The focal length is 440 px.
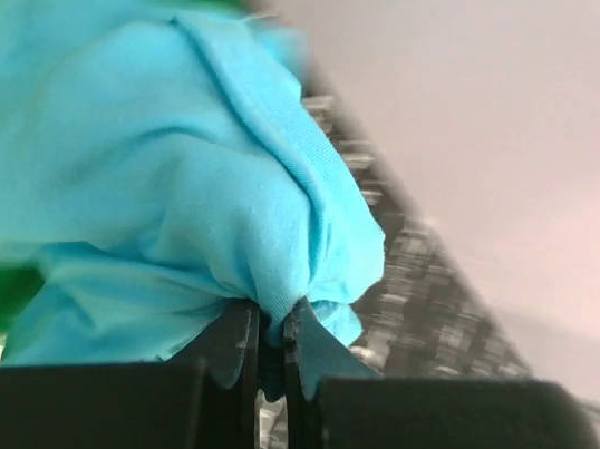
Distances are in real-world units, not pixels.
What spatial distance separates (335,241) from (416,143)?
359 millimetres

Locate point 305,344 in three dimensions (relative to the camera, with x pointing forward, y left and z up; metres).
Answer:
(0.090, -0.001, -0.025)

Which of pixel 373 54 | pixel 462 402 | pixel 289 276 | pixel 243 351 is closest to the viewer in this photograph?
pixel 462 402

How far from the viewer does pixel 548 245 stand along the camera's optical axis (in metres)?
0.505

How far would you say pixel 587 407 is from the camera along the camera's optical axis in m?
0.899

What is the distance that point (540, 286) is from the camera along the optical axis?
1.953 ft

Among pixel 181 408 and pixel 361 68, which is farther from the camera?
pixel 361 68

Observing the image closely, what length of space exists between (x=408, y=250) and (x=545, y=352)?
0.410 meters

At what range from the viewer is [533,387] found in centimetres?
3.3

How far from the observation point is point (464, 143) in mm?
423

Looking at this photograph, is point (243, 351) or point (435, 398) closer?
point (435, 398)

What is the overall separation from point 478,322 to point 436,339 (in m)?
0.144

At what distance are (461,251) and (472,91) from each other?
29.6cm

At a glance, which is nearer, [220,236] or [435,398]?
[435,398]

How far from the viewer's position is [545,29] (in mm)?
295

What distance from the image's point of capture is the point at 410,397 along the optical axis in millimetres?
33

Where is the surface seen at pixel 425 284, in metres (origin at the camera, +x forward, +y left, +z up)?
(0.629, -0.179, -0.087)

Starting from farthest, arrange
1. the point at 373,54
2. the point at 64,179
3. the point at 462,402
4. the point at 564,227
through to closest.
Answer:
the point at 564,227 > the point at 373,54 > the point at 64,179 > the point at 462,402

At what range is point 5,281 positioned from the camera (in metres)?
0.266

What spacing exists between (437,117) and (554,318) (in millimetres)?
429

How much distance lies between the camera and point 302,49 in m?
0.409

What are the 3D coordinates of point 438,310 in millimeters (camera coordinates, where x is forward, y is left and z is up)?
(658, -208, -129)

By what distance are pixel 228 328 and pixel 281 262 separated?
0.024m
